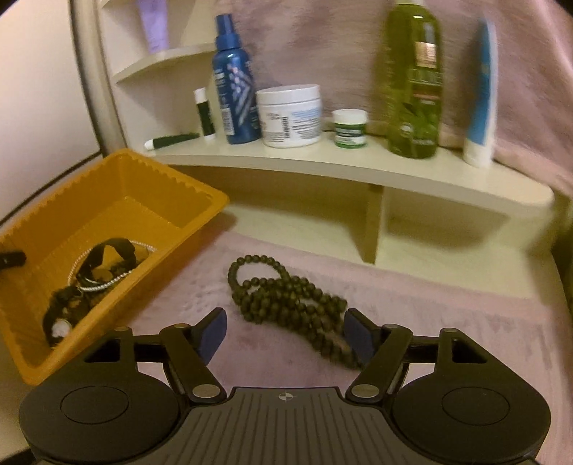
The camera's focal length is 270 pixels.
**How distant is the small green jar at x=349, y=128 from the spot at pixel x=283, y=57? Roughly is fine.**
0.11 metres

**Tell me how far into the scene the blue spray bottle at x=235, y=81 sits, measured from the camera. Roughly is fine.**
0.24 metres

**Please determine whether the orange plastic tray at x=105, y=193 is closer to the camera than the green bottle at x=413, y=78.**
no

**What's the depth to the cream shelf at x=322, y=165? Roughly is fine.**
0.21 metres

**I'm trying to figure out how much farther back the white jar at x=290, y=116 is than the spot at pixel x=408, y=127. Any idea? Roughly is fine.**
0.04 metres

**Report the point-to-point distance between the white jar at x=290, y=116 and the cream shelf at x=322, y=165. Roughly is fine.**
0.06 metres

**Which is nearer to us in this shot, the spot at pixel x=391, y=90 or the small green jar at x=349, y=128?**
the spot at pixel x=391, y=90

